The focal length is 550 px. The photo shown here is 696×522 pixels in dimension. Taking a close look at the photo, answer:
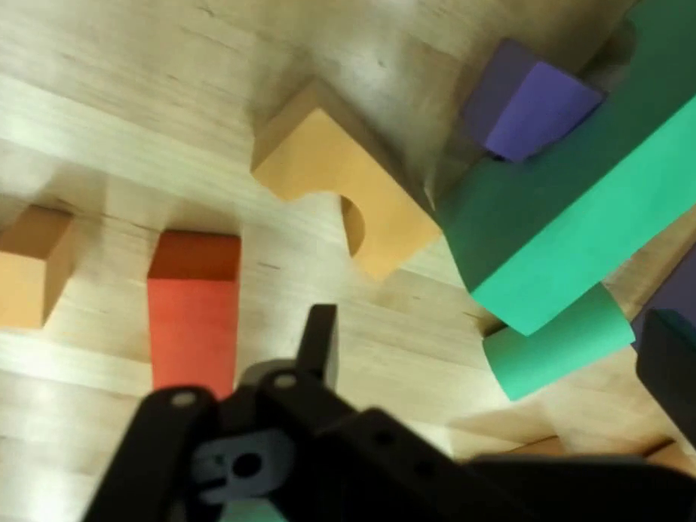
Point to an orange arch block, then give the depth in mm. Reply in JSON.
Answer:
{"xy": [328, 160], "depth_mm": 209}

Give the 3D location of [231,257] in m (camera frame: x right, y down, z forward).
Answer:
(-0.052, -0.001, 0.251)

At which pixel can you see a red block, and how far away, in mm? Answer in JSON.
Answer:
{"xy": [192, 326], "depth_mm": 248}

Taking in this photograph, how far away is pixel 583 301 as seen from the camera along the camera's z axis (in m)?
0.284

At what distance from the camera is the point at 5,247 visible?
0.223 metres

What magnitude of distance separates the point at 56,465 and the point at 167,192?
0.202 m

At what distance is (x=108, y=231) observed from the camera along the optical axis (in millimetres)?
260

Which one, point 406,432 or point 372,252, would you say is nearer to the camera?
point 406,432

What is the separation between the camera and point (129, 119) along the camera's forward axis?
9.14 inches

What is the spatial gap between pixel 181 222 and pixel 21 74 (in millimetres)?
82

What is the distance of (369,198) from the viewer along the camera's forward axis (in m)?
0.219

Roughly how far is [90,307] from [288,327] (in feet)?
0.321

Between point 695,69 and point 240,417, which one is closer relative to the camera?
point 240,417

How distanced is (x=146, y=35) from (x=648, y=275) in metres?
0.281

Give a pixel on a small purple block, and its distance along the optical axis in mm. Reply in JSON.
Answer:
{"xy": [539, 106], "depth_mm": 201}

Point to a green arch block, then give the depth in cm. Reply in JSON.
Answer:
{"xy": [623, 206], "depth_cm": 17.9}

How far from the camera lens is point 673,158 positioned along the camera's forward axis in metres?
0.170

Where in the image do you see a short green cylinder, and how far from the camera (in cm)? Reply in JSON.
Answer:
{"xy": [558, 342], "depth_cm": 28.5}

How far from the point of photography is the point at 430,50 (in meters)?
0.226

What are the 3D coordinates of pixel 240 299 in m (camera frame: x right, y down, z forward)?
(-0.055, 0.020, 0.289)

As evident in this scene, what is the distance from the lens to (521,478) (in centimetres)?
8.8

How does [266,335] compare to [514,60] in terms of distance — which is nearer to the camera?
[514,60]
